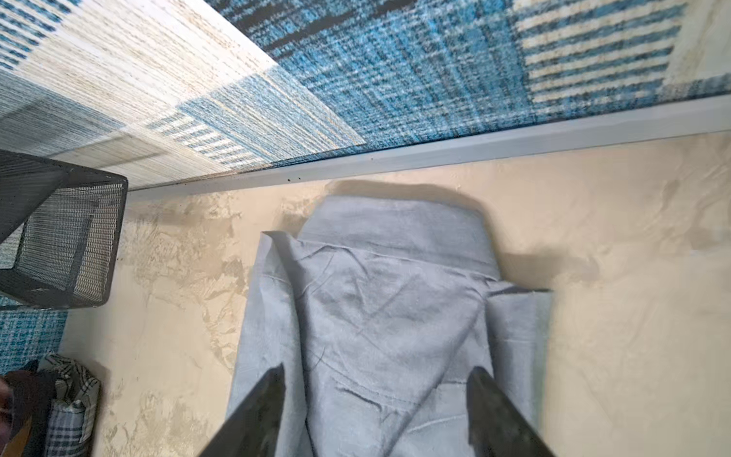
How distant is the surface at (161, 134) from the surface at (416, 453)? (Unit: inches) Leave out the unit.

13.9

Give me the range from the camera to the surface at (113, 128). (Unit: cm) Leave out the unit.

33.7

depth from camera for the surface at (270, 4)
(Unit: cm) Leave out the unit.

16.3

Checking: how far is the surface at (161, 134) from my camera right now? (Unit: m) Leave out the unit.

0.340

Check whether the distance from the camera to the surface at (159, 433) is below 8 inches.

nope

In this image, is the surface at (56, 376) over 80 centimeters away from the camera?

nope

